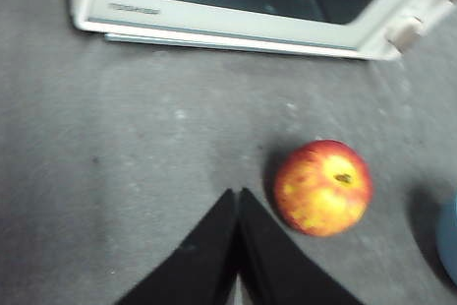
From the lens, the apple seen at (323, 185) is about 33.9 centimetres away.
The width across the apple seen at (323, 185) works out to 7.8 centimetres.
